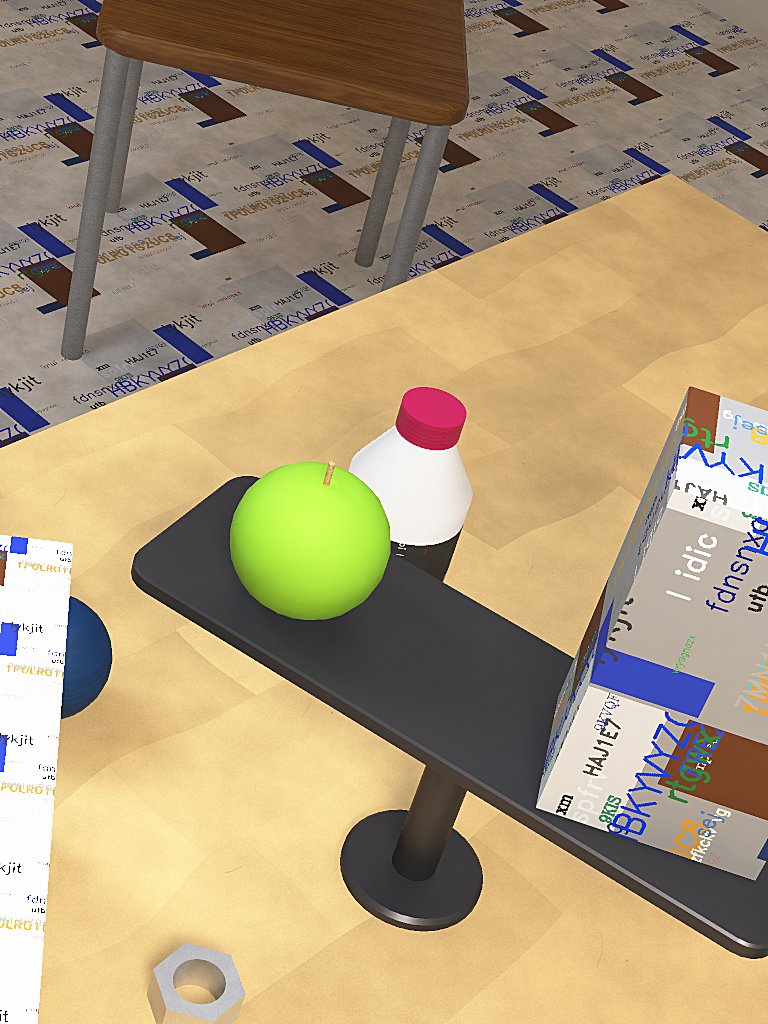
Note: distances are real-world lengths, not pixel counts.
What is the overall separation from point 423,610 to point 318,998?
0.530ft

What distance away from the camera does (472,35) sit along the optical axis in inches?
133.91

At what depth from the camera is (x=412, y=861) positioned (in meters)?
0.76

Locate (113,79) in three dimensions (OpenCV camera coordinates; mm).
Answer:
(-311, -497, 2067)

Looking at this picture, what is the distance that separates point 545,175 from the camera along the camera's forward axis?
302.7 cm

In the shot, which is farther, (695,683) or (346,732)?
(346,732)

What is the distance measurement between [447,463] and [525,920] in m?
0.20

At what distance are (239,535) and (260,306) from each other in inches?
72.71

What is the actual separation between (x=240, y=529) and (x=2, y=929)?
0.21 meters

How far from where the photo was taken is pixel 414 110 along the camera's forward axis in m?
2.08

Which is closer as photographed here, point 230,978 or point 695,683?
point 695,683

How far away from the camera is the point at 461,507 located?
32.50 inches

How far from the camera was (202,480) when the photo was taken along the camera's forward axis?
95.8cm

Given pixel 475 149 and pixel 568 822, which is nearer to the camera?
pixel 568 822

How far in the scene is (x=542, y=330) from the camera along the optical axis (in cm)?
115.8

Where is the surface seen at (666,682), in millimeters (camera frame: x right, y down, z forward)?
(97, 59, 620)

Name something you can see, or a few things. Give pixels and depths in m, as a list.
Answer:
- box [679, 657]: 0.612 m

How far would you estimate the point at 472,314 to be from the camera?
1.15 m
